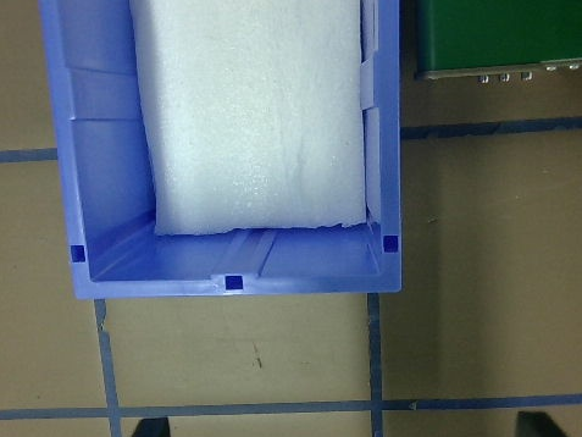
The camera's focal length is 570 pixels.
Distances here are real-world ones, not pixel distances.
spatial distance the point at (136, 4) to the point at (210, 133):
10.5cm
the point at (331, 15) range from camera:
40.4cm
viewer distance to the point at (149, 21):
41.1cm
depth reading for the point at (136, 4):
41.0cm
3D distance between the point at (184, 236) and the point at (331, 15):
19.6cm
